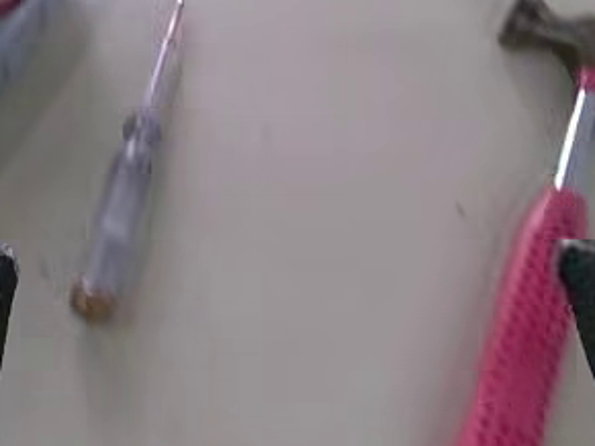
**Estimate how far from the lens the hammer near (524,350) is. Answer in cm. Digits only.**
22.9

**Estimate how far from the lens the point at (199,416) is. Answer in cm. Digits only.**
21.5

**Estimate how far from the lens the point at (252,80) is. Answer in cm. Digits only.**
27.4

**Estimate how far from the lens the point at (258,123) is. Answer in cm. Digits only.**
26.5

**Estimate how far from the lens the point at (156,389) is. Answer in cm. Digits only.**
21.6

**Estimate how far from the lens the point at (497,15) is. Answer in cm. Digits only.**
30.6

